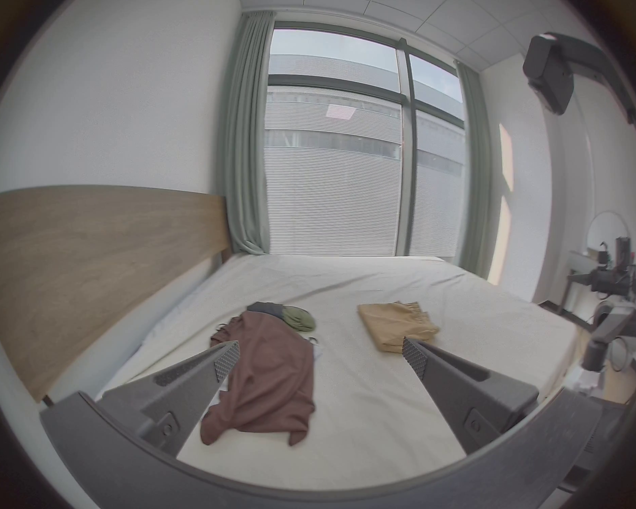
The distance from the camera to pixel (x=289, y=230) is 1.55m.
The distance between the camera and pixel (x=238, y=381) comes out to 0.29m.
A string stretched from pixel (x=426, y=320) to pixel (x=478, y=241) would measure 1.80m.
In this photo, of pixel (x=451, y=132) and pixel (x=242, y=132), the more distant one is pixel (x=451, y=132).
Looking at pixel (x=426, y=320) and pixel (x=478, y=241), what sits nearer the lens is pixel (x=426, y=320).
Along the camera's viewing axis, pixel (x=397, y=107) is 1.40m out.
